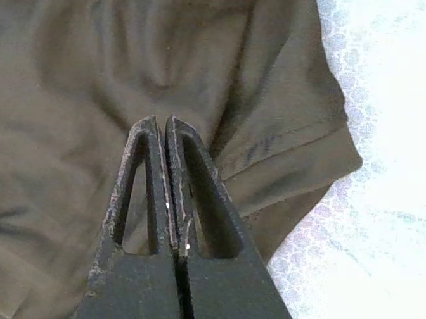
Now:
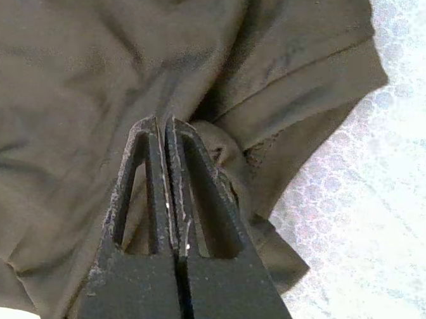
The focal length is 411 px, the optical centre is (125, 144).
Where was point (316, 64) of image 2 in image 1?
[293, 150]
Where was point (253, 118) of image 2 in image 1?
[238, 194]
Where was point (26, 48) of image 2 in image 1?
[26, 124]
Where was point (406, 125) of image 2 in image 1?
[383, 197]
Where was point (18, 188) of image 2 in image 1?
[19, 252]
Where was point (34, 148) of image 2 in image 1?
[34, 214]
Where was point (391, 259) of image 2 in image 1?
out of view
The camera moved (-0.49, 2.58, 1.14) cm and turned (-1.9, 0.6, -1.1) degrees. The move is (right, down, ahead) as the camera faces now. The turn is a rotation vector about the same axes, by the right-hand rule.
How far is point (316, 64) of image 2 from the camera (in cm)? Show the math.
In image 1: (293, 150)
Lens distortion: small
Without the rotation = (293, 150) rotated by (1.9, -0.6, 1.1) degrees = (288, 140)
Disparity in y = 140 - 64 = 76 px
Pixels from centre = 140 - 144 = -4 px
Depth = (focal length * move down - pixels from centre * move ahead) / disparity = (411 * 2.58 - (-4) * 1.14) / 76 = (1060.38 - (-4.56)) / 76 = 1064.94 / 76 = 14.0 cm
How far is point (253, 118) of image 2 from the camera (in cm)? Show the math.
In image 1: (238, 194)
Lens distortion: small
Without the rotation = (238, 194) rotated by (1.9, -0.6, 1.1) degrees = (232, 182)
Disparity in y = 182 - 118 = 64 px
Pixels from centre = 182 - 144 = 38 px
Depth = (focal length * move down - pixels from centre * move ahead) / disparity = (411 * 2.58 - 38 * 1.14) / 64 = (1060.38 - 43.32) / 64 = 1017.06 / 64 = 15.9 cm
